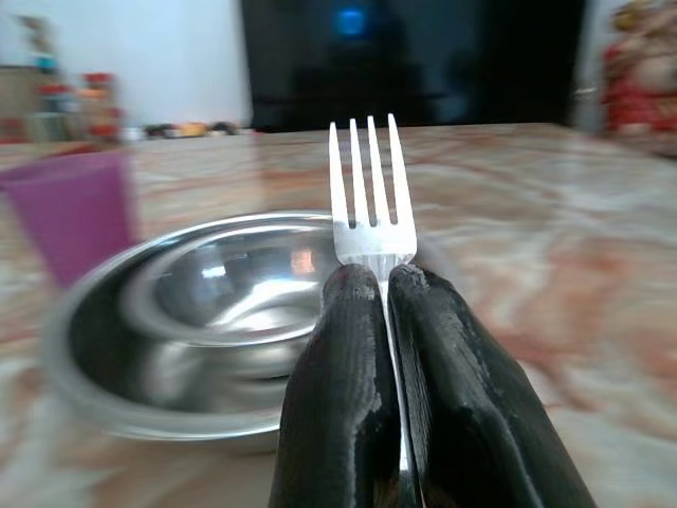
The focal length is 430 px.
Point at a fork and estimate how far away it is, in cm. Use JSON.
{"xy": [376, 242], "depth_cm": 12.0}
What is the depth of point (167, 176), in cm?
59.5
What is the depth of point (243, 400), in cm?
15.2
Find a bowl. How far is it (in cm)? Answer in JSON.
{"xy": [232, 286], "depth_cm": 22.2}
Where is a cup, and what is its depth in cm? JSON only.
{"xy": [73, 206], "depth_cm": 24.2}
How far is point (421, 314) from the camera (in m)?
0.072
